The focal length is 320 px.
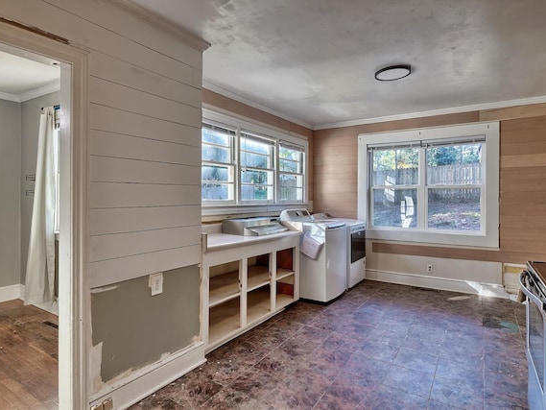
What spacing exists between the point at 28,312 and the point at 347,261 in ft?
12.0

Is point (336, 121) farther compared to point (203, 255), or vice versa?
point (336, 121)

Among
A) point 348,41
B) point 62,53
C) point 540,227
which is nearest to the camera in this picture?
point 62,53

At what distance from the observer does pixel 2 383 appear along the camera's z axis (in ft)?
7.14

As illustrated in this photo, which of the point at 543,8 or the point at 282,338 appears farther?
the point at 282,338

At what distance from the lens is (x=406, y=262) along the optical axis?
4453 mm

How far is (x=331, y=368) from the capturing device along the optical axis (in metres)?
2.31

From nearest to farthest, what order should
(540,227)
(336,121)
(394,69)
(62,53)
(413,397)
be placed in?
(62,53) → (413,397) → (394,69) → (540,227) → (336,121)

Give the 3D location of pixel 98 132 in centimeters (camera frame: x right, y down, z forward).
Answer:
(-97, -40, 178)

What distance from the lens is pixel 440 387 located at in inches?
81.1

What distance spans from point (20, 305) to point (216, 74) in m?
3.36

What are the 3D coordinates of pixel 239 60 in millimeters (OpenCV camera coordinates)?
(-282, -1226, 2679)

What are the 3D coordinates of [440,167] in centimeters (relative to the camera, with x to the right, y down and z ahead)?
(229, -51, 424)

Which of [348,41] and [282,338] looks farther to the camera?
[282,338]

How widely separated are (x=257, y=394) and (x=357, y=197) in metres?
3.38

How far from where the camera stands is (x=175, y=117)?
7.25 ft

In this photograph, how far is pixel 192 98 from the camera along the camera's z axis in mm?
2339

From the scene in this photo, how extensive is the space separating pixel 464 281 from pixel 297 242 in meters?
2.32

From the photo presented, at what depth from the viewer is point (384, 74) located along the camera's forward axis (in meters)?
2.86

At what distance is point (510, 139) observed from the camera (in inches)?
147

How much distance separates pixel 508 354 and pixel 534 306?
1.28m

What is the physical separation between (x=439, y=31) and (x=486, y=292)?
3304 mm

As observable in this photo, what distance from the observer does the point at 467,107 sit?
156 inches
